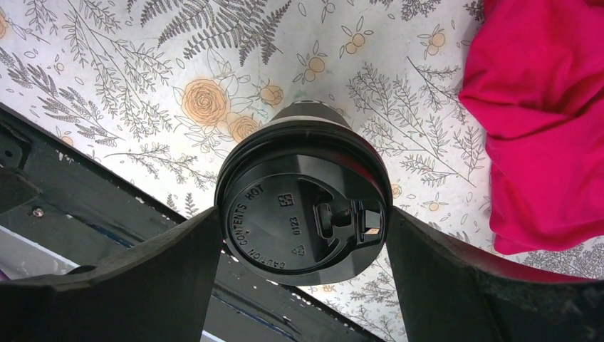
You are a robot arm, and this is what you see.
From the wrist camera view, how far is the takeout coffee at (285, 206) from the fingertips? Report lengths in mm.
13 millimetres
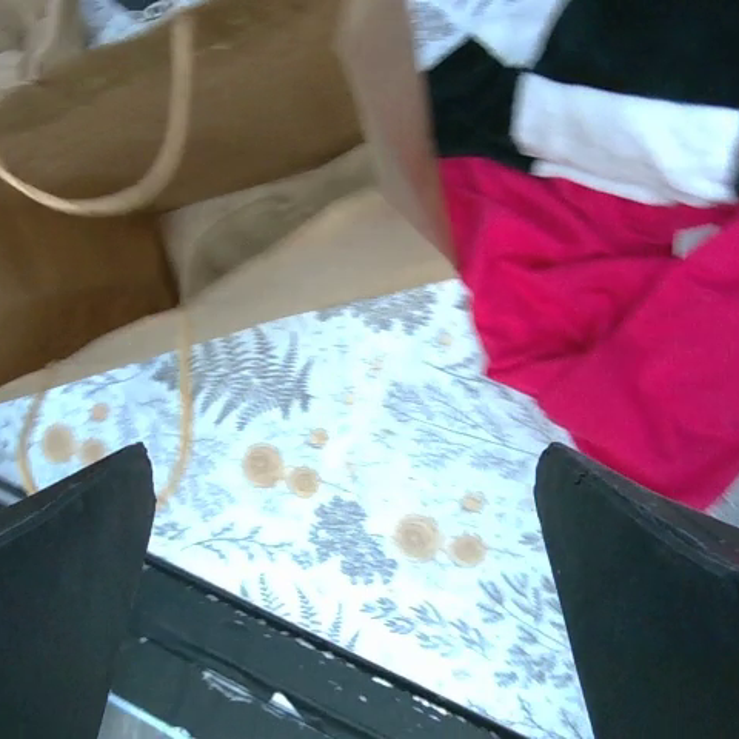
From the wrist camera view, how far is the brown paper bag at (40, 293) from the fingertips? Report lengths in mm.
334 millimetres
